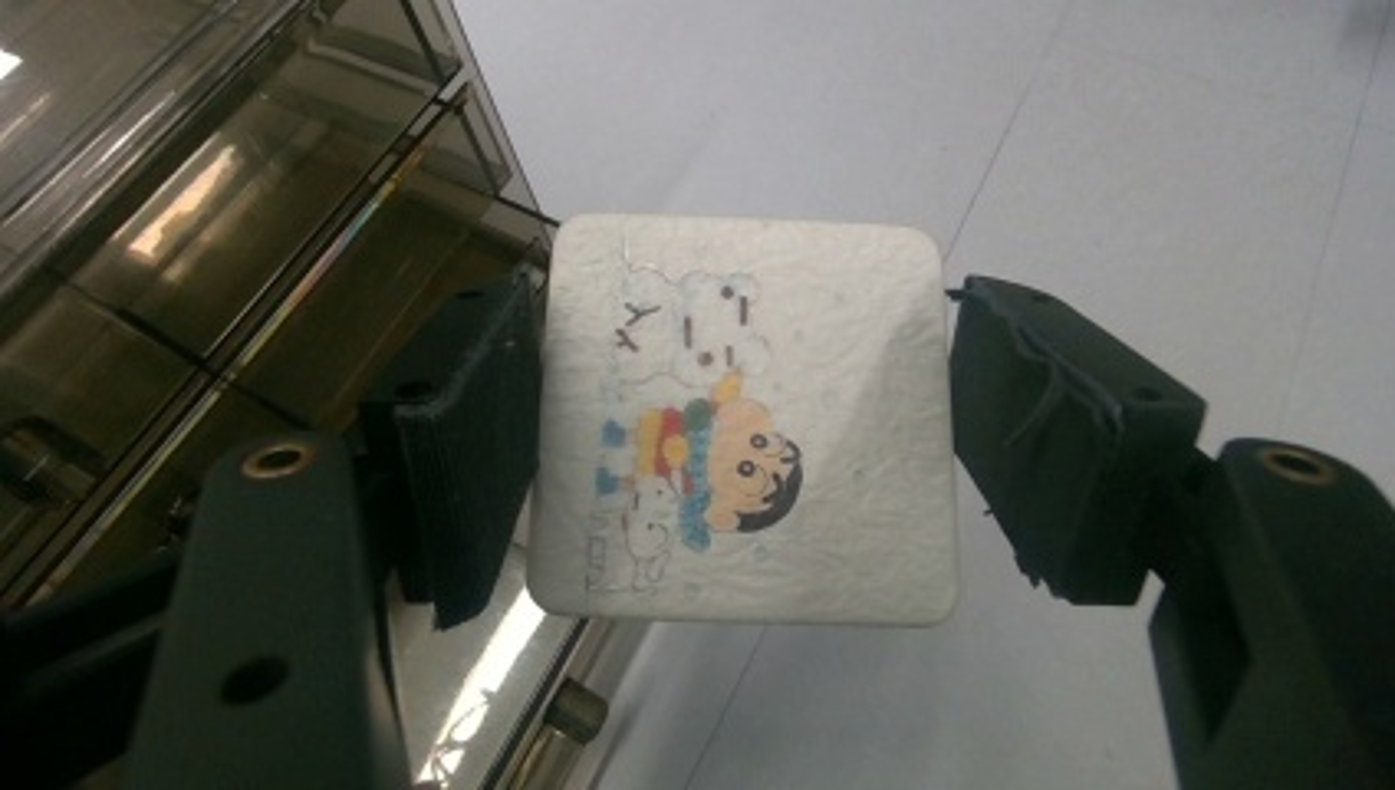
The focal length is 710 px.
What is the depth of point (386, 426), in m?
0.071
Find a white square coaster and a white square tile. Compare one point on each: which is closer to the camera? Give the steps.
White square coaster: at (741, 488), depth ~ 9.3 cm
White square tile: at (1340, 419), depth ~ 17.4 cm
Depths: 9.3 < 17.4
Closer: white square coaster
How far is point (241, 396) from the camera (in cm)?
13.7
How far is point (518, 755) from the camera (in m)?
0.140
